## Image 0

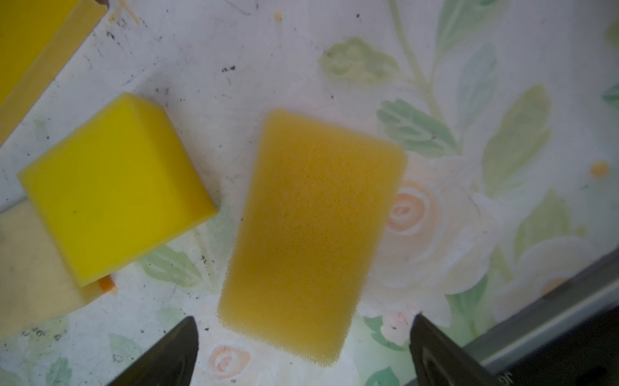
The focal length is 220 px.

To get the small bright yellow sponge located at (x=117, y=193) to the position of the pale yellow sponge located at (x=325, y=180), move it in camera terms 110 mm right, 5 mm up and 14 mm back.
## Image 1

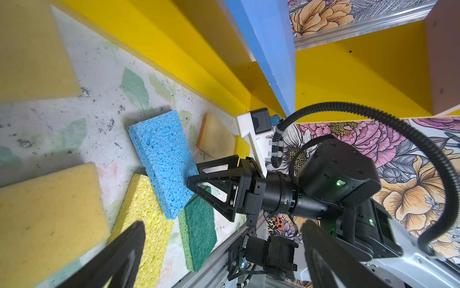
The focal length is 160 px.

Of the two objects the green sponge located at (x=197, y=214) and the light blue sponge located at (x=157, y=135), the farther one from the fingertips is the green sponge.
